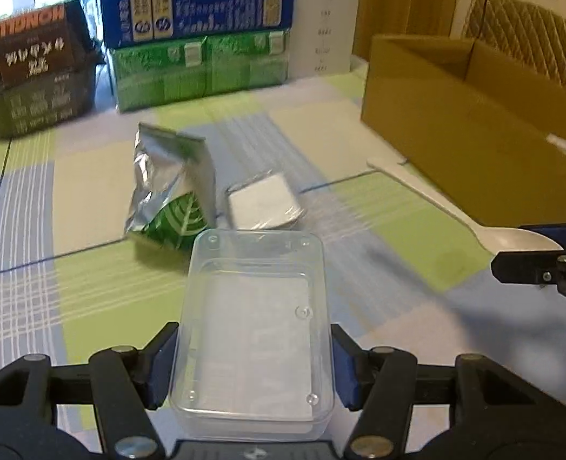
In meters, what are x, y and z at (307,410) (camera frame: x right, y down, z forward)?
(0.008, 0.058, 0.120)

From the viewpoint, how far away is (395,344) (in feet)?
0.924

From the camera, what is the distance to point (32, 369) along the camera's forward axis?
0.078 m

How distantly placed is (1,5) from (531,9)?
1735mm

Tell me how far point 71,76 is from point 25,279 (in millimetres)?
290

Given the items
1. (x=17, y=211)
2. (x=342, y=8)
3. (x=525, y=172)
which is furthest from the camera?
(x=342, y=8)

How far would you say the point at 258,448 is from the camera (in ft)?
0.197

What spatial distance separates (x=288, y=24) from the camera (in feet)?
1.785

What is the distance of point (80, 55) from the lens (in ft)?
1.443

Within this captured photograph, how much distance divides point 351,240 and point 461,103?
0.179 metres

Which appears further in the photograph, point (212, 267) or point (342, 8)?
point (342, 8)

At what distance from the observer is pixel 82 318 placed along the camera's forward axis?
10.77 inches

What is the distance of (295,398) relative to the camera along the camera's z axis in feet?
0.406

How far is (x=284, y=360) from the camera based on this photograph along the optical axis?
134 millimetres

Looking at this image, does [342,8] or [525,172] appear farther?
[342,8]

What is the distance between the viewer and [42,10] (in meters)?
0.378

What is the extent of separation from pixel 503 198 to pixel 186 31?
0.434m

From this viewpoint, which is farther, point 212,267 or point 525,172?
point 525,172

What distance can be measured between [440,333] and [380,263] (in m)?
0.083

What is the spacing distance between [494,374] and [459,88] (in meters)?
0.349

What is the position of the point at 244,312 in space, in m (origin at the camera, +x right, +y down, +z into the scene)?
(-0.014, 0.031, 0.149)

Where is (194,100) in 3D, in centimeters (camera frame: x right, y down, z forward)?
(-12.5, -18.7, 55.0)

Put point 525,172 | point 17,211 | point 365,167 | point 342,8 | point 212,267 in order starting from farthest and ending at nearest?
point 342,8 > point 365,167 > point 17,211 > point 525,172 > point 212,267
